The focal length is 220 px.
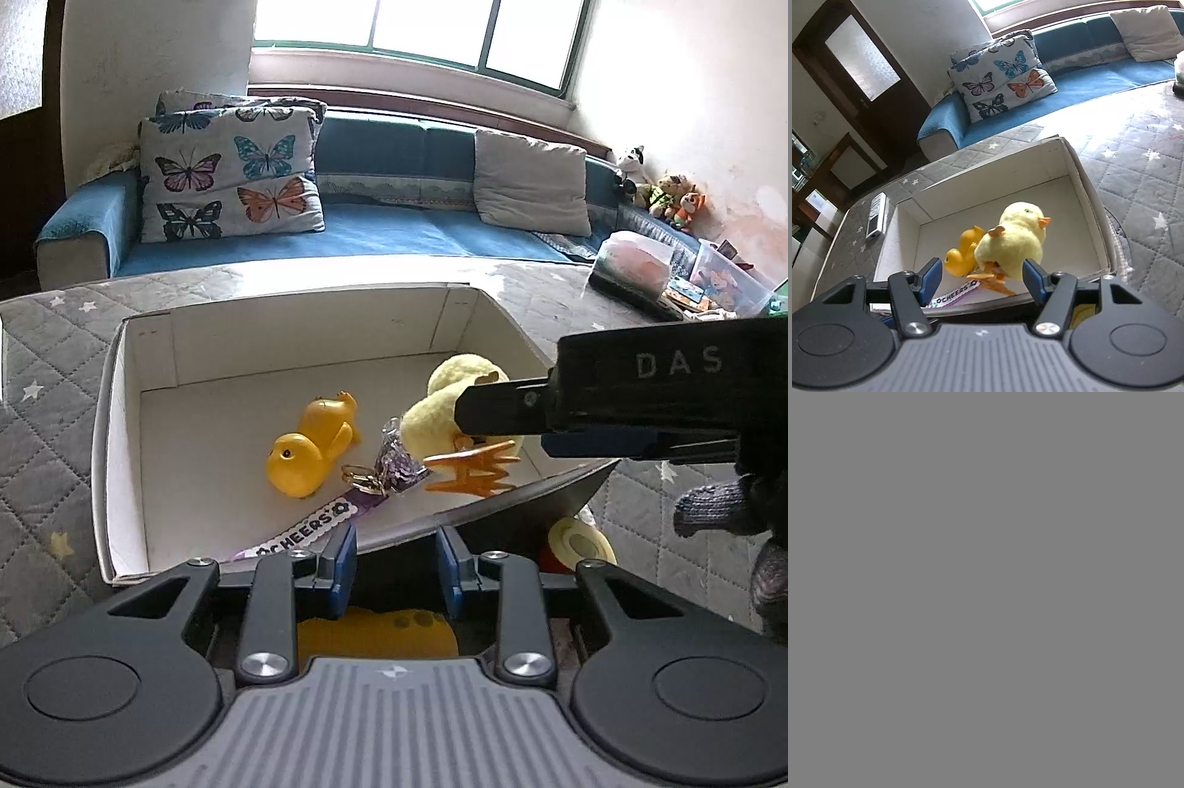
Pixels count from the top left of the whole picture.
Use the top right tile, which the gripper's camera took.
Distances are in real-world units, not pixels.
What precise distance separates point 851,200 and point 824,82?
5.346 ft

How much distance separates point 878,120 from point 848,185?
3.367ft

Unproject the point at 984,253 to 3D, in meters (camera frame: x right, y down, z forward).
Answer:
(-0.003, 0.049, 0.188)

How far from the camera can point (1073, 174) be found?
0.261m

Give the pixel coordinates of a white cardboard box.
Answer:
(1090,193)

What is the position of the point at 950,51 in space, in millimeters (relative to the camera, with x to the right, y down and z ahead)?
(-287, -1170, 1511)

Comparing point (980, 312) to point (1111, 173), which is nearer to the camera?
point (980, 312)

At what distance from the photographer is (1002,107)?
135.8 cm

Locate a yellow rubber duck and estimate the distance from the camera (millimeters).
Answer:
[960, 256], 268 millimeters

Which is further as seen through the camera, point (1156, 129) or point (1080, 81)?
point (1080, 81)

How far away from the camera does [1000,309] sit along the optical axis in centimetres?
17.3

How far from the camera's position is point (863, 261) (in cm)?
43.0

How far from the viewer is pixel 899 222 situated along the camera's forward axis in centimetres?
33.9

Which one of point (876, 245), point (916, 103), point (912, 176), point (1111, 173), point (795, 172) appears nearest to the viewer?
point (1111, 173)

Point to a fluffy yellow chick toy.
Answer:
(1015,238)

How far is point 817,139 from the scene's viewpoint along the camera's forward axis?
6.642 ft

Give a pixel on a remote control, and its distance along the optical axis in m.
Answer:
(876, 219), 0.489 m

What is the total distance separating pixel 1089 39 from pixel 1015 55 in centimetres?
63.6

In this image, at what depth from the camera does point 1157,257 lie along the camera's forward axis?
18.2 cm

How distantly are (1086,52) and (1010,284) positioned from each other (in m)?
1.743

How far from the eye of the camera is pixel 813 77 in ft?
4.959
